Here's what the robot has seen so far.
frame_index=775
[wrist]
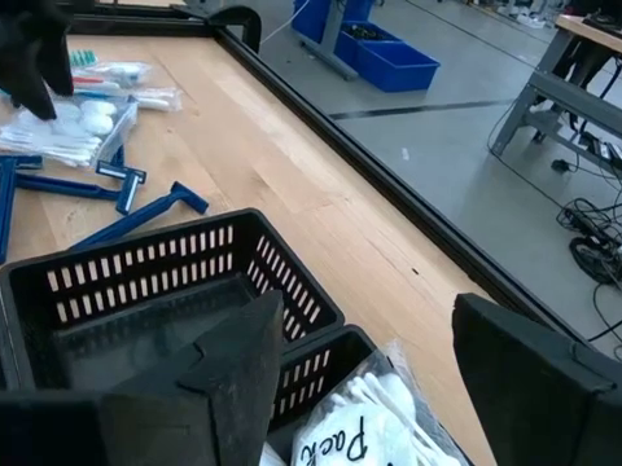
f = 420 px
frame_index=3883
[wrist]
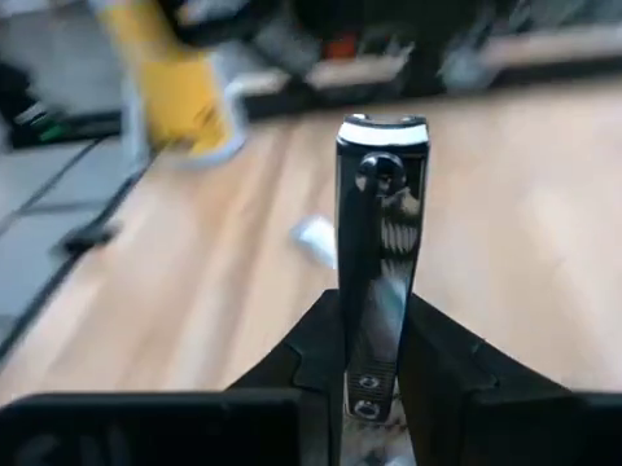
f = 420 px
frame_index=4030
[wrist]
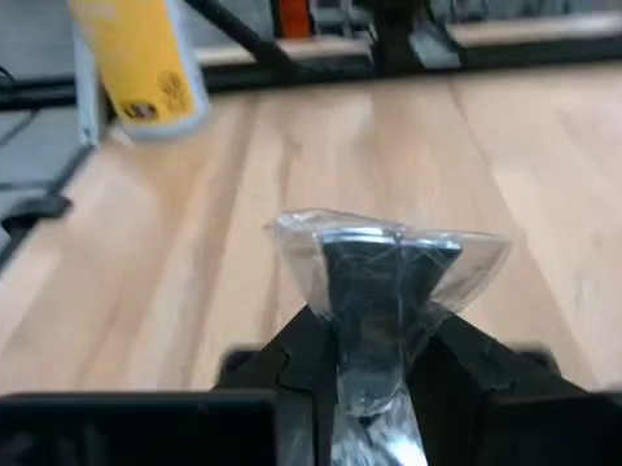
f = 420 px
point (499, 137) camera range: 0.413 metres
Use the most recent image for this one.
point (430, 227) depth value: 0.328 metres
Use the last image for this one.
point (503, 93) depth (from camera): 0.480 metres
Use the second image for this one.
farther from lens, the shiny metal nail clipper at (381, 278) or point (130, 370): Point (130, 370)
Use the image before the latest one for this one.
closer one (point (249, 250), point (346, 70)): Point (249, 250)
